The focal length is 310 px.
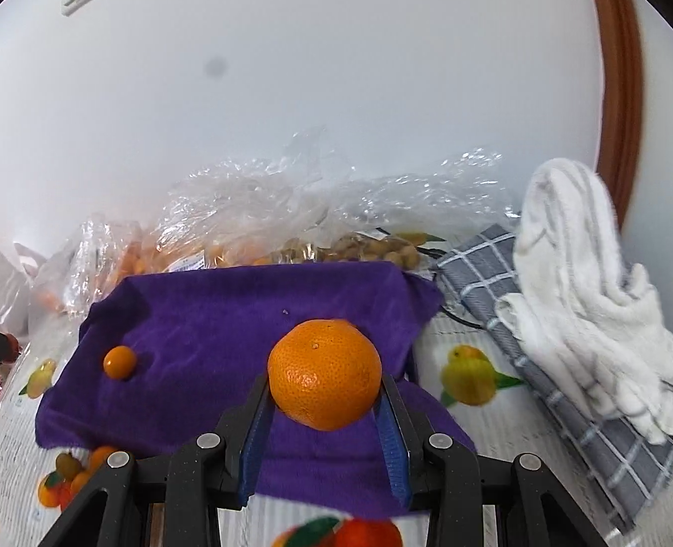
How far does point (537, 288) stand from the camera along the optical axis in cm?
23.5

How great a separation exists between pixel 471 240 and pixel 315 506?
0.960 feet

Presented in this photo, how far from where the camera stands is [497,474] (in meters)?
0.06

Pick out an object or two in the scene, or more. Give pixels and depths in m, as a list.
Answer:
- white towel (583, 324): 0.178 m

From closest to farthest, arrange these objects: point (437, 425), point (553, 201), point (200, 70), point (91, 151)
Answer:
point (437, 425) < point (553, 201) < point (200, 70) < point (91, 151)

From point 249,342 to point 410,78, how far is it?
354 millimetres

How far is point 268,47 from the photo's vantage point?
0.957ft

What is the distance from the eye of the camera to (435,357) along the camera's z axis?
249mm

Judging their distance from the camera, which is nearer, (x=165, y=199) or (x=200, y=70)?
(x=200, y=70)

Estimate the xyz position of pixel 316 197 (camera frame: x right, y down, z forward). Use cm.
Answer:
(-2.1, -8.4, 33.2)

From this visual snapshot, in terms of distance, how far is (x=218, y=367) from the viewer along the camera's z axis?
0.816 feet

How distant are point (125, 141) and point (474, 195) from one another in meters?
0.45

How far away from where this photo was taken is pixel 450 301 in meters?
0.30

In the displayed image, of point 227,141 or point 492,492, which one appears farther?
point 227,141

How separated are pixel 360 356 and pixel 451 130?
36.3cm

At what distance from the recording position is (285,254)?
0.33 m

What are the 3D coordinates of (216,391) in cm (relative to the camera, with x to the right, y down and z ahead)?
(-10.0, 9.6, 22.8)

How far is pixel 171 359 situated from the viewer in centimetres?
25.7
